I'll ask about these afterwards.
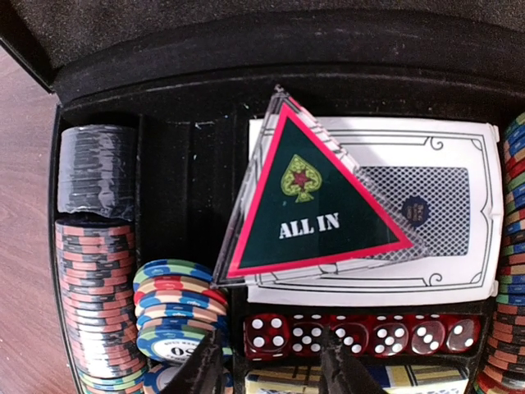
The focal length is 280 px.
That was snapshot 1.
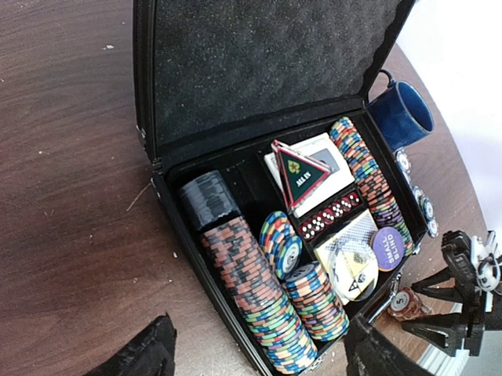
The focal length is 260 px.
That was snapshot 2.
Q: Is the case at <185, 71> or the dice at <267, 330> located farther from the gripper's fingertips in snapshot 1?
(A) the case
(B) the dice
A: A
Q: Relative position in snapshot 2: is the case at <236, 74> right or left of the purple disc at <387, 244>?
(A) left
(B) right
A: A
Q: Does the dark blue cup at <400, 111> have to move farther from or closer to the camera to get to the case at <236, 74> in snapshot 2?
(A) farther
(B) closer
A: B
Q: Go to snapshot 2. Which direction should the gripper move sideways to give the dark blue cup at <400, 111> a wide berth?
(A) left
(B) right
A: A
